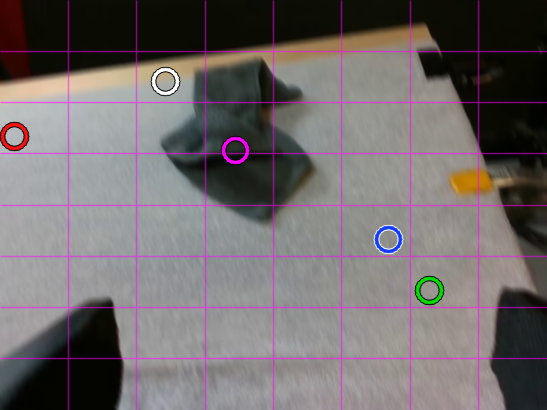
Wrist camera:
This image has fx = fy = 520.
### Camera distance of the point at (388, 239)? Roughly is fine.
43 cm

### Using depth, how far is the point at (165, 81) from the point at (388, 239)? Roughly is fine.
40 cm

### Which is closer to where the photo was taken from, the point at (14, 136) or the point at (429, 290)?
the point at (429, 290)

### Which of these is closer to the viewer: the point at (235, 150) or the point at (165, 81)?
the point at (235, 150)

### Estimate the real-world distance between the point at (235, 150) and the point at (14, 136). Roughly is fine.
32 cm

